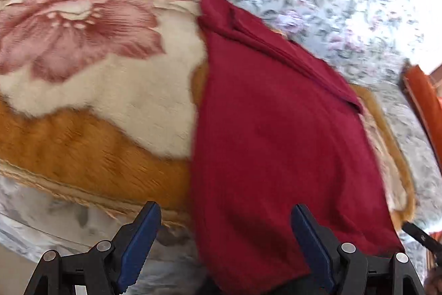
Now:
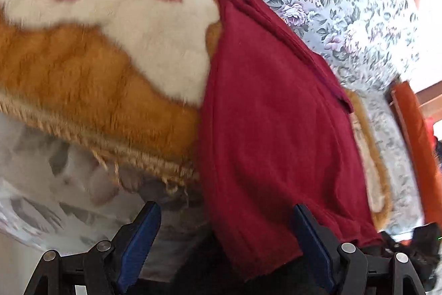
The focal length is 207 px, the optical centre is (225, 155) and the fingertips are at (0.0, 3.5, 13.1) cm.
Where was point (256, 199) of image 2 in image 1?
[245, 233]
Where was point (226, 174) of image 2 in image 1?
[215, 216]
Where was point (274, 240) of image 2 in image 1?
[262, 269]
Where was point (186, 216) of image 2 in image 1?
[193, 250]
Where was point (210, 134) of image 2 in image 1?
[200, 183]
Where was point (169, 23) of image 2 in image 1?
[154, 82]
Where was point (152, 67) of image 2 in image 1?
[142, 133]
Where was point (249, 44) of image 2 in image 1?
[238, 75]
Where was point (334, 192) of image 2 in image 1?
[337, 209]
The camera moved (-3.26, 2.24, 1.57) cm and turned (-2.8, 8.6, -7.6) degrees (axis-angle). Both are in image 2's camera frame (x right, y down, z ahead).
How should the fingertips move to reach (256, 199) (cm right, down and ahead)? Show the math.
Same point in image 1: (245, 233)
Lens distortion: small
Corrected for the turn = (245, 233) rotated by (2.8, -8.6, 7.6) degrees = (204, 222)
Parallax in x = 204 - 256 = -52 px
Pixels from centre = 204 - 225 = -21 px
Depth = (focal length * move right - pixels from centre * move ahead) / parallax = (207 * (-3.26) - (-21) * 1.57) / (-52) = (-674.82 - (-32.97)) / (-52) = -641.85 / (-52) = 12.3 cm
Right of the camera = (x - centre x) * depth / focal length = (256 - 225) * 12.3 / 207 = 1.8 cm
Down from the camera = (y - centre y) * depth / focal length = (199 - 155) * 12.3 / 207 = 2.6 cm
Offset = (right, down, depth) - fingertips = (1.8, 2.6, 12.3) - (0.0, 3.5, 13.1) = (1.8, -0.9, -0.8) cm
Between the fingers? yes
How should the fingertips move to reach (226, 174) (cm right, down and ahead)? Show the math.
Same point in image 1: (215, 216)
Lens distortion: small
Corrected for the turn = (215, 216) rotated by (2.8, -8.6, 7.6) degrees = (176, 202)
Parallax in x = 176 - 226 = -50 px
Pixels from centre = 176 - 225 = -49 px
Depth = (focal length * move right - pixels from centre * move ahead) / parallax = (207 * (-3.26) - (-49) * 1.57) / (-50) = (-674.82 - (-76.93)) / (-50) = -597.89 / (-50) = 12.0 cm
Right of the camera = (x - centre x) * depth / focal length = (226 - 225) * 12.0 / 207 = 0.1 cm
Down from the camera = (y - centre y) * depth / focal length = (174 - 155) * 12.0 / 207 = 1.1 cm
Offset = (right, down, depth) - fingertips = (0.1, 1.1, 12.0) - (0.0, 3.5, 13.1) = (0.1, -2.4, -1.1) cm
Between the fingers? no
